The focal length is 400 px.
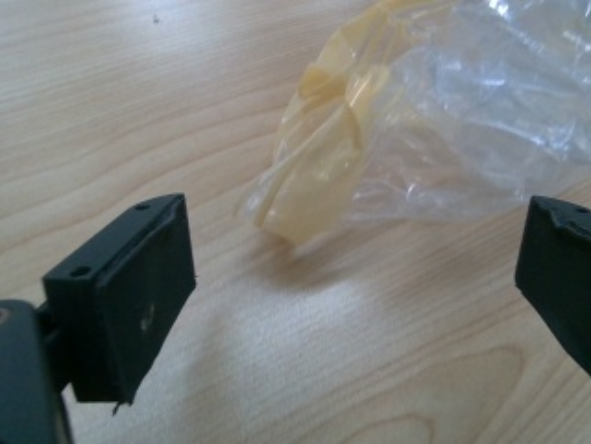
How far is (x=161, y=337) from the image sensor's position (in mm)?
86

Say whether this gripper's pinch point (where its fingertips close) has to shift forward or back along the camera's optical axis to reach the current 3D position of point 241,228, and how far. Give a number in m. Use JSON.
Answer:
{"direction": "forward", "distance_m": 0.036}

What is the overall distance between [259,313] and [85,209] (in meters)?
0.073

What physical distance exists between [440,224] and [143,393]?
0.363 ft

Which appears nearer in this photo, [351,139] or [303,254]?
[351,139]

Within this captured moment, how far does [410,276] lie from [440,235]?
0.068 feet

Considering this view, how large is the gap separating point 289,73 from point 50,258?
0.122 meters

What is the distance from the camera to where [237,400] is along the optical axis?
0.374 feet

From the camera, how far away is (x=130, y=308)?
0.074 metres

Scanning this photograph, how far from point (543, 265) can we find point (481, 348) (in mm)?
46

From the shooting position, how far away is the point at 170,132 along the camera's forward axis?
0.167 meters

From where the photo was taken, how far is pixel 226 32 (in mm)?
202

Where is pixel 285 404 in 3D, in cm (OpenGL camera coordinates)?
(-0.3, -5.1, -11.3)

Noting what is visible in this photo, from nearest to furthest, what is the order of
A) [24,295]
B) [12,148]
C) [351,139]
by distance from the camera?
1. [351,139]
2. [24,295]
3. [12,148]

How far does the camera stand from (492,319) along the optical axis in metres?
0.125

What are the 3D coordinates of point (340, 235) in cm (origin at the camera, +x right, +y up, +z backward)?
(1.6, -0.5, -14.2)

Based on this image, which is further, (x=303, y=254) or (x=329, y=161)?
(x=303, y=254)

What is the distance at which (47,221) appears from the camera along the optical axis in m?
0.145

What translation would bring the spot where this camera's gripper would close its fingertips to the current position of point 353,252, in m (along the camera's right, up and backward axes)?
(0.006, -0.015, -0.031)

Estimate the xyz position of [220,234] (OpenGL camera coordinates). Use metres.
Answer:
(-0.026, -0.004, -0.142)

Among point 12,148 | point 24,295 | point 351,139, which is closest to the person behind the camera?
point 351,139

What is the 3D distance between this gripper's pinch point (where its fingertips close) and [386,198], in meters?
0.019

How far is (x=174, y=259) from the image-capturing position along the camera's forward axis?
0.093 metres

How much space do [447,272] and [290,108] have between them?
0.084 metres

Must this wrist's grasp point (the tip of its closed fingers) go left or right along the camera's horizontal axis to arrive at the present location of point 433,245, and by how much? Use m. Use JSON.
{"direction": "right", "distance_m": 0.035}

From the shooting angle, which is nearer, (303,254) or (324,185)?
(324,185)

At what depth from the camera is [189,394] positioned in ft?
0.378
